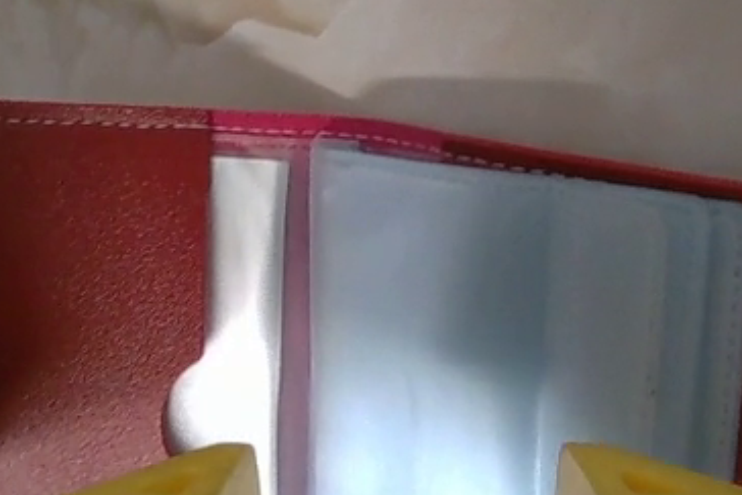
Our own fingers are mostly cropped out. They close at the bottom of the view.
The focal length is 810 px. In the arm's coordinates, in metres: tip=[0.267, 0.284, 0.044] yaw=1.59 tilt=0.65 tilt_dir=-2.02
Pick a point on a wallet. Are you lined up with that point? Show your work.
Wallet: pixel (37, 273)
Spot straight below the gripper: (492, 415)
Gap right in the image ≈ -0.068 m
Gap up in the image ≈ 0.015 m
Image right, in the arm's axes = (cos(yaw), sin(yaw)) = (cos(1.59), sin(1.59)) = (-0.019, 1.000)
Image up, in the arm's axes = (-sin(yaw), cos(yaw)) = (-1.000, -0.019)
Move = gap right · image right + gap up · image up = -0.068 · (-0.019, 1.000) + 0.015 · (-1.000, -0.019) = (-0.014, -0.068) m
Target = tip + move = (0.267, 0.284) + (-0.014, -0.068) = (0.253, 0.216) m
Length of the move = √((-0.014)² + (-0.068)²) = 0.069 m
Lined up (within 0.02 m)? 0.069 ≥ 0.02, so no
